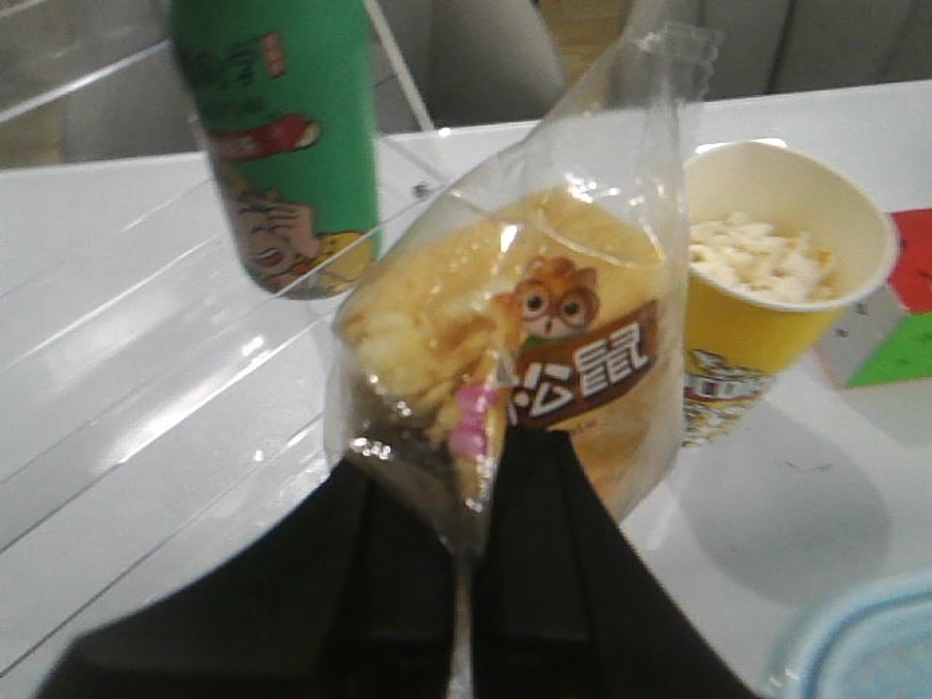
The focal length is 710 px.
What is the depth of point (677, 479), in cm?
47.5
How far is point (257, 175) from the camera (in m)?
0.260
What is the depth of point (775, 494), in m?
0.469
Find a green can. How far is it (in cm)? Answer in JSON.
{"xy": [277, 72], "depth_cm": 22.7}
